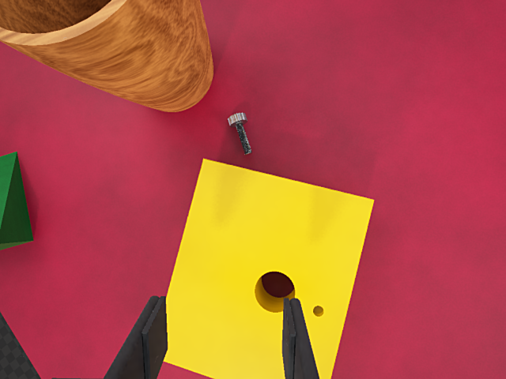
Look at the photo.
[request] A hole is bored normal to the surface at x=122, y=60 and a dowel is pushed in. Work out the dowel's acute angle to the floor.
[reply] Around 4°.
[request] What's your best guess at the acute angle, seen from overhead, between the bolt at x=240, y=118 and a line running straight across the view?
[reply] Around 72°.
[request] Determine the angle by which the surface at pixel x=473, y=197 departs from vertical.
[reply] Around 90°.
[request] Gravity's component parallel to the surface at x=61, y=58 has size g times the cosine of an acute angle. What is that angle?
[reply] Around 2°.
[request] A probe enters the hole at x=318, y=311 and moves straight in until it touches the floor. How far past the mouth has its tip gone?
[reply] Around 0.2 inches.
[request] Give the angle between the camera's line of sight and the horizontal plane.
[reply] Around 81°.
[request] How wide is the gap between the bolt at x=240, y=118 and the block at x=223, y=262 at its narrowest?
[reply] Around 0.4 inches.
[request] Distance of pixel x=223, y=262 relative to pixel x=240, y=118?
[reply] Around 3.5 inches.
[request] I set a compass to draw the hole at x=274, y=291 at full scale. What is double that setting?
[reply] Around 0.8 inches.
